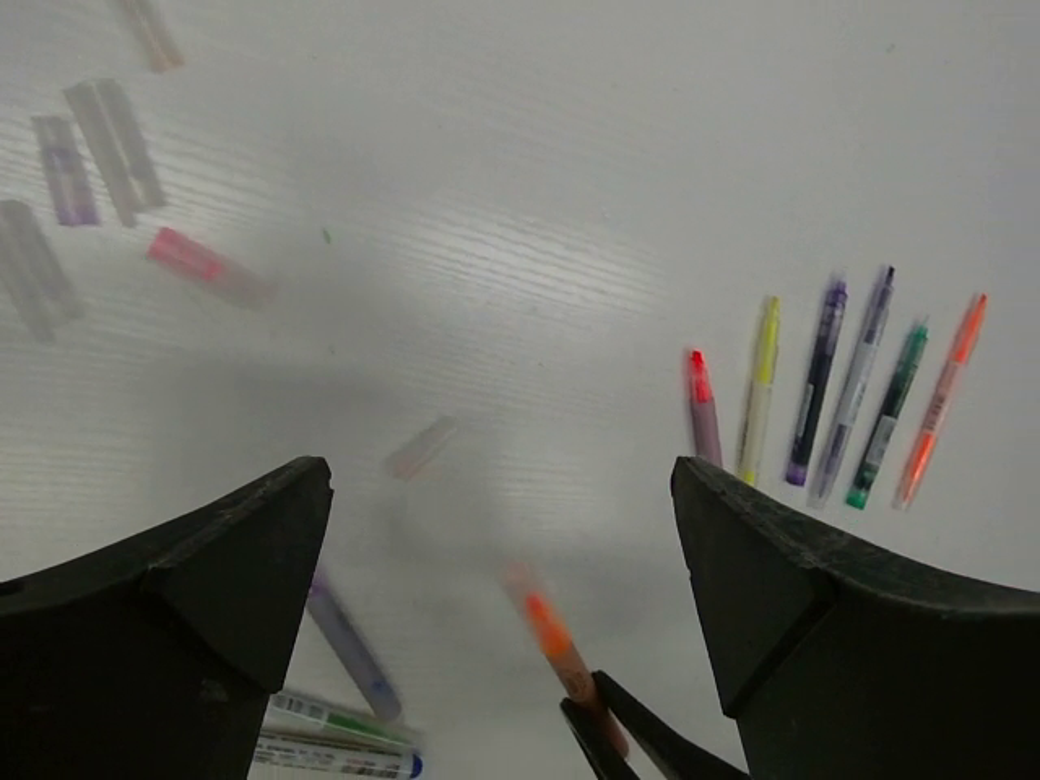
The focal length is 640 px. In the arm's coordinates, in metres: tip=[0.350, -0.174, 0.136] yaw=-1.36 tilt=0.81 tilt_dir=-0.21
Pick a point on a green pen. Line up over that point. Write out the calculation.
Green pen: at (915, 342)
Spot straight below the gripper: (391, 393)
Error right in the picture ≈ 0.311 m
Error up in the picture ≈ 0.011 m
Picture right, in the arm's axes = (cos(yaw), sin(yaw)) = (cos(-1.36), sin(-1.36)) = (0.209, -0.978)
Picture up, in the arm's axes = (-sin(yaw), cos(yaw)) = (0.978, 0.209)
Move = error right × picture right + error up × picture up = 0.311 × (0.209, -0.978) + 0.011 × (0.978, 0.209) = (0.076, -0.302) m
Goal = tip + move = (0.350, -0.174) + (0.076, -0.302) = (0.426, -0.476) m
Length of the move = √(0.076² + (-0.302)²) = 0.311 m
Lined up to begin with (within 0.02 m)? 0.311 ≥ 0.02, so no
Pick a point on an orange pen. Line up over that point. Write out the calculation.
Orange pen: at (966, 340)
Spot straight below the gripper: (391, 393)
Error right in the picture ≈ 0.359 m
Error up in the picture ≈ 0.010 m
Picture right, in the arm's axes = (cos(yaw), sin(yaw)) = (cos(-1.36), sin(-1.36)) = (0.209, -0.978)
Picture up, in the arm's axes = (-sin(yaw), cos(yaw)) = (0.978, 0.209)
Move = error right × picture right + error up × picture up = 0.359 × (0.209, -0.978) + 0.010 × (0.978, 0.209) = (0.085, -0.349) m
Goal = tip + move = (0.350, -0.174) + (0.085, -0.349) = (0.435, -0.523) m
Length of the move = √(0.085² + (-0.349)²) = 0.359 m
Lined up to begin with (within 0.02 m)? 0.359 ≥ 0.02, so no
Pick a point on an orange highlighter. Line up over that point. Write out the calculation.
Orange highlighter: at (525, 592)
Spot straight below the gripper: (391, 393)
Error right in the picture ≈ 0.062 m
Error up in the picture ≈ -0.102 m
Picture right, in the arm's axes = (cos(yaw), sin(yaw)) = (cos(-1.36), sin(-1.36)) = (0.209, -0.978)
Picture up, in the arm's axes = (-sin(yaw), cos(yaw)) = (0.978, 0.209)
Move = error right × picture right + error up × picture up = 0.062 × (0.209, -0.978) + (-0.102) × (0.978, 0.209) = (-0.087, -0.082) m
Goal = tip + move = (0.350, -0.174) + (-0.087, -0.082) = (0.263, -0.256) m
Length of the move = √((-0.087)² + (-0.082)²) = 0.120 m
Lined up to begin with (within 0.02 m)? 0.120 ≥ 0.02, so no
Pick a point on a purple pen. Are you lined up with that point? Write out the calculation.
Purple pen: at (832, 316)
Spot straight below the gripper: (391, 393)
Error right in the picture ≈ 0.237 m
Error up in the picture ≈ 0.027 m
Picture right, in the arm's axes = (cos(yaw), sin(yaw)) = (cos(-1.36), sin(-1.36)) = (0.209, -0.978)
Picture up, in the arm's axes = (-sin(yaw), cos(yaw)) = (0.978, 0.209)
Move = error right × picture right + error up × picture up = 0.237 × (0.209, -0.978) + 0.027 × (0.978, 0.209) = (0.076, -0.226) m
Goal = tip + move = (0.350, -0.174) + (0.076, -0.226) = (0.426, -0.400) m
Length of the move = √(0.076² + (-0.226)²) = 0.238 m
Lined up (within 0.02 m)? 0.238 ≥ 0.02, so no
